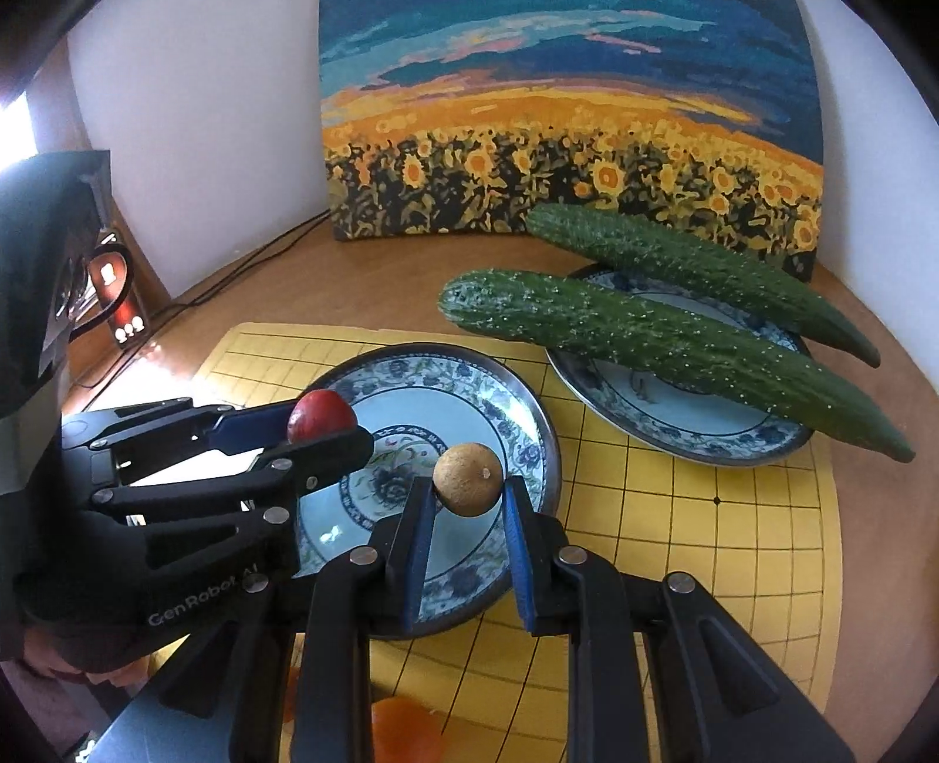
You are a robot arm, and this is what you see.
From the camera, how far is the sunflower painting? [mm] Tell me briefly.
Answer:
238 mm from the camera.
What's the actual width across the small tan fruit at column 468, row 472? [mm] Tell me briefly.
Answer:
22 mm, roughly.
What's the distance from my viewpoint to the red fruit at column 321, row 414? [mm] Tell me briefly.
Answer:
144 mm or so.
What distance separates the small tan fruit at column 468, row 472 from the camera? [mm] Tell me briefly.
Answer:
The small tan fruit at column 468, row 472 sits about 110 mm away.
